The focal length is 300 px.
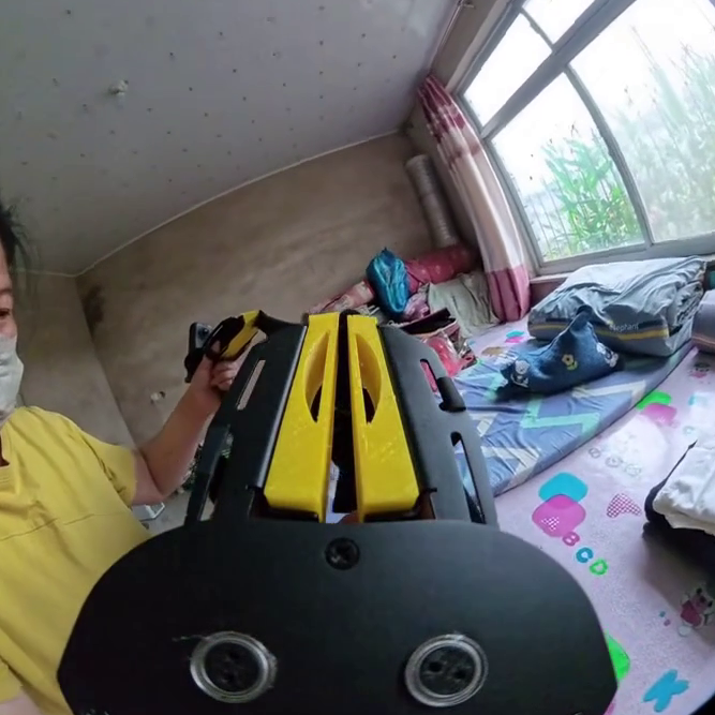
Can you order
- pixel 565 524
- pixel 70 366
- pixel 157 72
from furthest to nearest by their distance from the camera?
pixel 70 366
pixel 157 72
pixel 565 524

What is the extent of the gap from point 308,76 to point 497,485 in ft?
8.931

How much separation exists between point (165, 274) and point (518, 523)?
3687 mm

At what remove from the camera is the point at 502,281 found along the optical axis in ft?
7.428

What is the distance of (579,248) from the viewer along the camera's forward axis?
1817 millimetres

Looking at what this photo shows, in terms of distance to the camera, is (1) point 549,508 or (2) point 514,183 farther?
(2) point 514,183

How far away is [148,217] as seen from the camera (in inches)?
100.51

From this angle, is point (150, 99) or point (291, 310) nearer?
point (150, 99)

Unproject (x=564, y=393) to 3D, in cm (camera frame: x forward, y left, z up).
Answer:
(105.7, -83.1, -16.8)

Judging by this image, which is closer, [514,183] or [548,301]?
[548,301]

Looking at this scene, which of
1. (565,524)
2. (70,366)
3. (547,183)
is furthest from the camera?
(70,366)

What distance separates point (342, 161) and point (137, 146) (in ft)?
6.803

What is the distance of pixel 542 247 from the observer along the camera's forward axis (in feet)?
7.130

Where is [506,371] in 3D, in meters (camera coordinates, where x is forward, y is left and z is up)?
(1.258, -0.663, -0.075)

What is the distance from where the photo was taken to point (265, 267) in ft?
9.641

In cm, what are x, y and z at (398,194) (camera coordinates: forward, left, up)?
(288.5, -45.9, 171.8)

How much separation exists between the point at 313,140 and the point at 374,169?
736mm

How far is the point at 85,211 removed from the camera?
1.883 metres

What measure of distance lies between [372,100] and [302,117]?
2.269 ft

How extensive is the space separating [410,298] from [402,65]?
2081mm

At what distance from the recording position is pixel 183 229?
283.6 cm

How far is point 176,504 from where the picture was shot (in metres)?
2.818

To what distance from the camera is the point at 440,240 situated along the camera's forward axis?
113.75 inches
